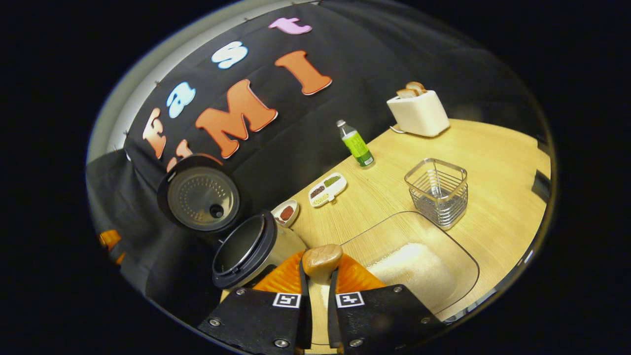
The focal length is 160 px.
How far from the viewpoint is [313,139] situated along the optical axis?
735mm

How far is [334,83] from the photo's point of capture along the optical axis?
623 mm

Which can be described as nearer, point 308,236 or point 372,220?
point 372,220

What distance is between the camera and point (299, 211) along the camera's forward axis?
0.631 metres

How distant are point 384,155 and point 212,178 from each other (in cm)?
57.3

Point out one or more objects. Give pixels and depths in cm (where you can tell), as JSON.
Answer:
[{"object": "open rice cooker", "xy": [246, 248]}, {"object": "clear rice tray", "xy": [444, 291]}, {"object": "heaped rice", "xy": [411, 269]}, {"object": "wooden spoon", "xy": [322, 260], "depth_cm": 8.9}]

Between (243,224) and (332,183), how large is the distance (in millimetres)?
367

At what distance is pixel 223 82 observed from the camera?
1.752 feet

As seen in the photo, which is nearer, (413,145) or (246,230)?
(246,230)

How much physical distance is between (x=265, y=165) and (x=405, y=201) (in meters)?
0.655

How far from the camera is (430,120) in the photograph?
13.89 inches

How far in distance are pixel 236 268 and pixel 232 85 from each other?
836 millimetres

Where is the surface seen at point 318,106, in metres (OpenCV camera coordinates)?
(0.007, -0.401, 0.669)

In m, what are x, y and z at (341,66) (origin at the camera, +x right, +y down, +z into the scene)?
(0.126, -0.652, 0.581)

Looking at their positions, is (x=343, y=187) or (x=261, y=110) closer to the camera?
(x=343, y=187)

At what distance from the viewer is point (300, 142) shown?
0.734m

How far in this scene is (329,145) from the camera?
2.484 feet

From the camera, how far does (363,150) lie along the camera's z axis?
0.502m
